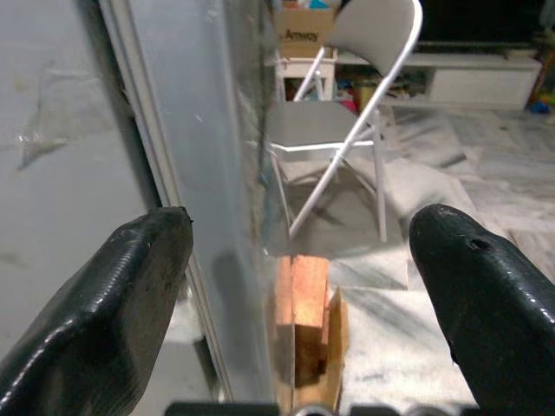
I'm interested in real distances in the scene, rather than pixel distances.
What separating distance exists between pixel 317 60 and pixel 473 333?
4.020 ft

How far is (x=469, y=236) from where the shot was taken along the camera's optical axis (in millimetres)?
77

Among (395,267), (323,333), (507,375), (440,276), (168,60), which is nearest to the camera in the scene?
(507,375)

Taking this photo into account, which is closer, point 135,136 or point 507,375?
point 507,375

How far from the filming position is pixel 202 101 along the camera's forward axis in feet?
0.459

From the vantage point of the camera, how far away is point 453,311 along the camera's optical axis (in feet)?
0.264

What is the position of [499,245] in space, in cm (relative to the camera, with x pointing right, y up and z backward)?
(4.4, -0.8, -7.2)

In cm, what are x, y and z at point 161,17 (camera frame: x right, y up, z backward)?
(-4.2, 6.6, -12.2)

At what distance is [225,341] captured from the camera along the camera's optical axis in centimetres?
23.1

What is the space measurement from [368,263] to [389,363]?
1.089ft

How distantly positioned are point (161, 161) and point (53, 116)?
0.144ft

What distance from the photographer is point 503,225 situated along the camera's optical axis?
1.281 m

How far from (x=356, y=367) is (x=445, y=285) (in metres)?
0.877

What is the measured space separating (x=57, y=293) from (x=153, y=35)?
9.7cm

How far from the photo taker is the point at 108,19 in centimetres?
11.9

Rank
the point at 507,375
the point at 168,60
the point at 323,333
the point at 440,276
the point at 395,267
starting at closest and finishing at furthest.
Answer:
the point at 507,375 < the point at 440,276 < the point at 168,60 < the point at 323,333 < the point at 395,267

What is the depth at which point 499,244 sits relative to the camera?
2.85 inches

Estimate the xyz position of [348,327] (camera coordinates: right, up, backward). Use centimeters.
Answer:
(17.9, -32.2, -95.1)

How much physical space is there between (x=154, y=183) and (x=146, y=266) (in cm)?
9.8

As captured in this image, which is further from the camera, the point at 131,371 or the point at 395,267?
the point at 395,267

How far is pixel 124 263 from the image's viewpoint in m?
0.068

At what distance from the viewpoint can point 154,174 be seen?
0.508 ft

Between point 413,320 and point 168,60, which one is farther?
point 413,320
